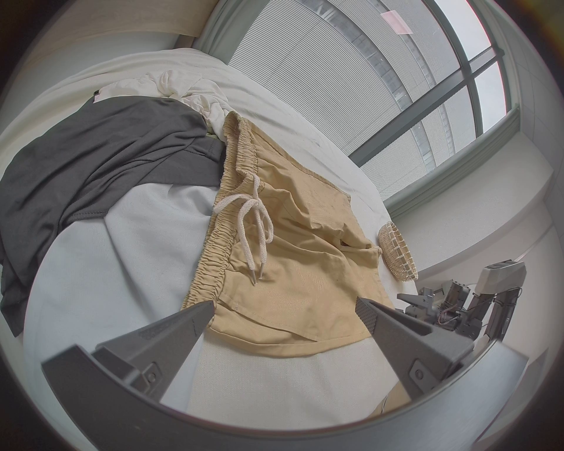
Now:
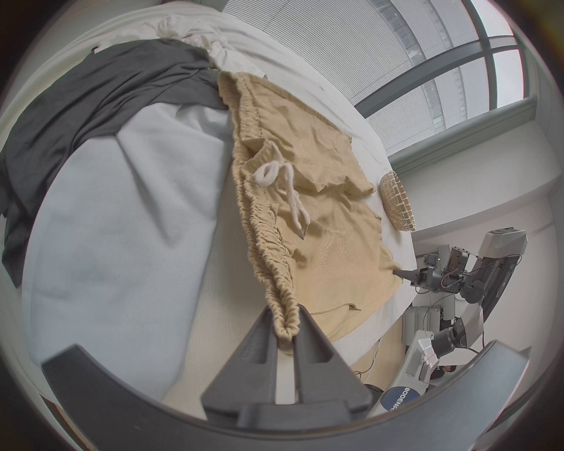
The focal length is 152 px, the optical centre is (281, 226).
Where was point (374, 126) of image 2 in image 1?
[369, 173]
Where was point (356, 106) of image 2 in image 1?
[350, 156]
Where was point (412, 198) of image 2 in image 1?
[410, 242]
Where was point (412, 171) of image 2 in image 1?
[408, 212]
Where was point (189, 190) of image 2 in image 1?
[177, 284]
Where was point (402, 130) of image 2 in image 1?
[396, 175]
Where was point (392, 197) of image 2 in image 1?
[392, 250]
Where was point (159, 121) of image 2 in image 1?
[148, 206]
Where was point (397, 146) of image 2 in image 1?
[391, 189]
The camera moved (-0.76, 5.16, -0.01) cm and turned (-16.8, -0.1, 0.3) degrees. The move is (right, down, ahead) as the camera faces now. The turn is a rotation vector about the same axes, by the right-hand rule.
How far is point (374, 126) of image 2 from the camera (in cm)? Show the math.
In image 1: (369, 173)
Lens distortion: too large to triangulate
Depth by eye ≈ 117.8 cm
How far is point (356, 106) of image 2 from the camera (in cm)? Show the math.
In image 1: (350, 156)
Lens distortion: too large to triangulate
Depth by eye ≈ 109.7 cm
